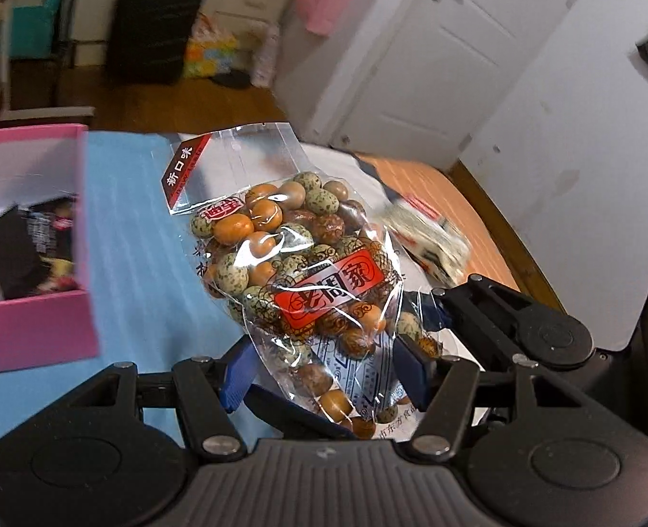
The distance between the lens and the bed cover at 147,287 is 326 millimeters.
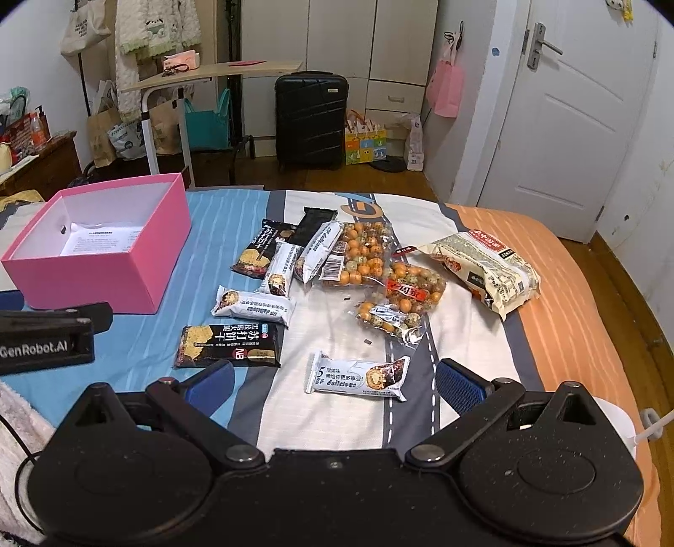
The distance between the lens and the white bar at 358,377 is 300 millimeters.
